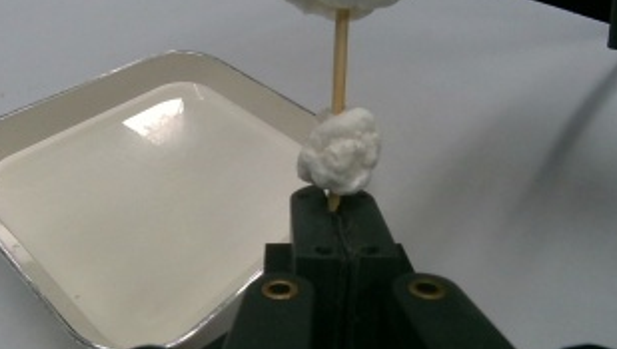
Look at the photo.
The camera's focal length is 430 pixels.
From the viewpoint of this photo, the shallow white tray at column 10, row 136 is twenty centimetres away.
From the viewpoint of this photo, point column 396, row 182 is twenty-three centimetres away.
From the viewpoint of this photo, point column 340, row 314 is eight centimetres away.
